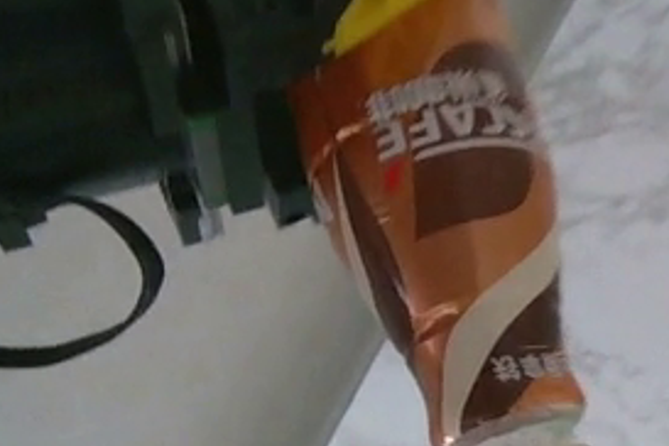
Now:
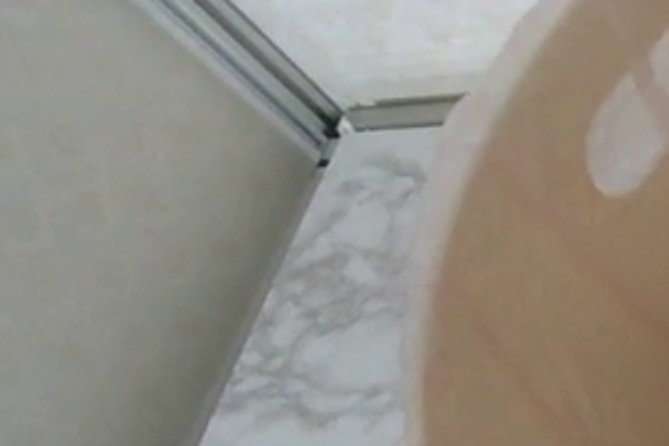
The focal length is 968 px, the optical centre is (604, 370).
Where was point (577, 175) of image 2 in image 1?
out of view
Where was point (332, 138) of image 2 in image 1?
out of view
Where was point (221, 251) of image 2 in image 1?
hidden
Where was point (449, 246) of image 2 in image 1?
out of view
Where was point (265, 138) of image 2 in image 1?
out of view
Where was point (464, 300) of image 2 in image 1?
out of view
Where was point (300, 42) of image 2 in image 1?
out of view
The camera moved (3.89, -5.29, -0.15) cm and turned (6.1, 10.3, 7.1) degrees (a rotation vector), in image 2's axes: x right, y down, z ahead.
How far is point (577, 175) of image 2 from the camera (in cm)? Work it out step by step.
Match in image 1: out of view, so can't triangulate
Depth by eye: about 25.2 cm
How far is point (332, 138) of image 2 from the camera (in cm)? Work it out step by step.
Match in image 1: out of view, so can't triangulate
Depth by eye: about 85.9 cm
